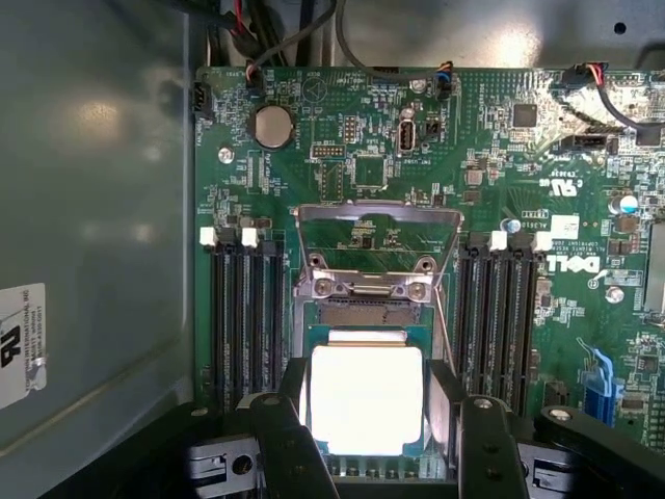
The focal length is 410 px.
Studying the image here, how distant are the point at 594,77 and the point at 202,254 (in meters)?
0.200

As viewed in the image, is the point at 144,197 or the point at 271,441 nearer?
the point at 271,441

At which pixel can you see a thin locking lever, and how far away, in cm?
(443, 319), 19.7 cm

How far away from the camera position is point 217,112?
20.5cm

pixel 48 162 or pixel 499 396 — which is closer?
pixel 48 162

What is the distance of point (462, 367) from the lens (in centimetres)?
20.4

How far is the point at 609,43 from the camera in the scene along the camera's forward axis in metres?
0.202

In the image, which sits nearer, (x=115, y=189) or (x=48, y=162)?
(x=48, y=162)

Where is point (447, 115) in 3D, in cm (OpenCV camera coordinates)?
(5.6, -6.7, 19.7)

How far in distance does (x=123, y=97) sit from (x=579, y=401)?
0.248m

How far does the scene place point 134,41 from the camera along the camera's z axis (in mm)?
153

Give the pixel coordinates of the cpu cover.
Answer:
(376,215)

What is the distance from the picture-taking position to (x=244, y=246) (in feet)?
0.636

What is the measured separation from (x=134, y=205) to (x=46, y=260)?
5.1 cm

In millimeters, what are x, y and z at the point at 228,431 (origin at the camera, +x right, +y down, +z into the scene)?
(-26, 44, 101)

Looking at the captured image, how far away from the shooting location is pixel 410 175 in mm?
201

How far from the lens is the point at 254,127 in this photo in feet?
0.654

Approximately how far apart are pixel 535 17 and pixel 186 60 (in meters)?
0.175

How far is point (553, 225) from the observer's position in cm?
19.8
